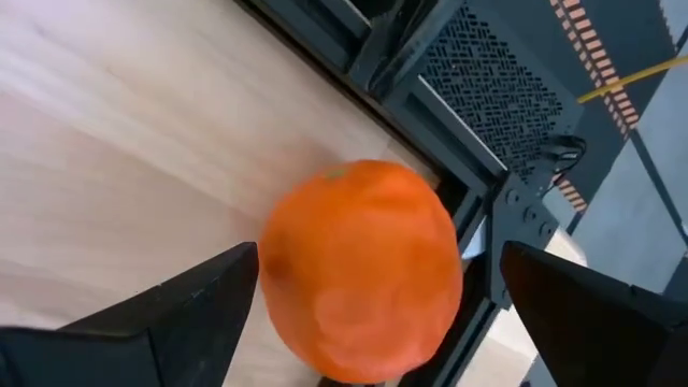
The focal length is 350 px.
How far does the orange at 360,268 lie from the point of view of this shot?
10.5 cm
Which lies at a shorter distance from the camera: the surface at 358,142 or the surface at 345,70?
the surface at 345,70
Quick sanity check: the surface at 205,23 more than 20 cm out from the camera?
no
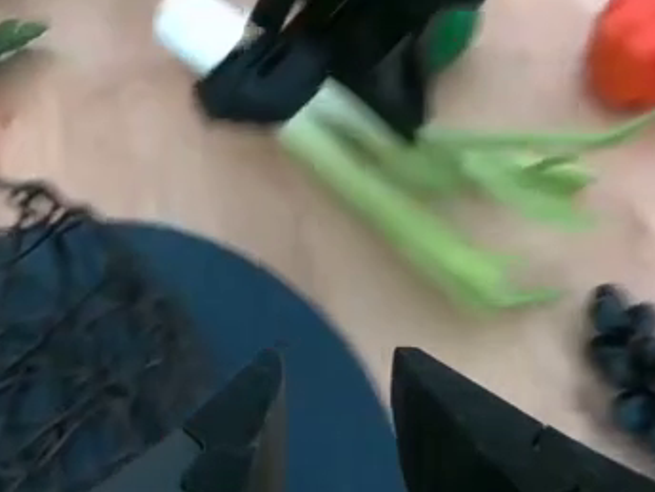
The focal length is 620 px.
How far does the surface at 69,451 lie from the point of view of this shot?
30.0 cm
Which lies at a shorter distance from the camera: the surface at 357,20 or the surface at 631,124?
the surface at 357,20
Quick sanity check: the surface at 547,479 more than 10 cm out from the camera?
no
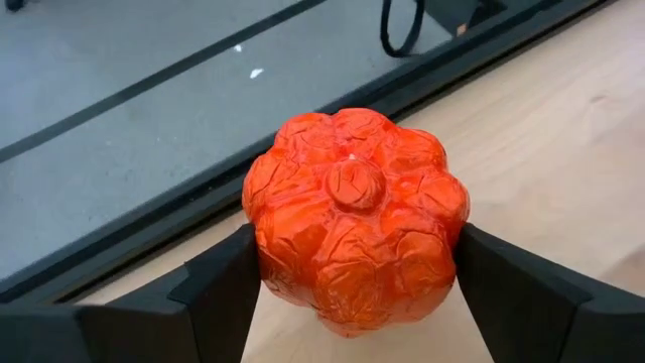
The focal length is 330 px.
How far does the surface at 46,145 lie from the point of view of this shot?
114.5 cm
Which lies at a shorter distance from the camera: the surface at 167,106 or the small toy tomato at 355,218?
the small toy tomato at 355,218
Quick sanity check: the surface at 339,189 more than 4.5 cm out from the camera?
yes
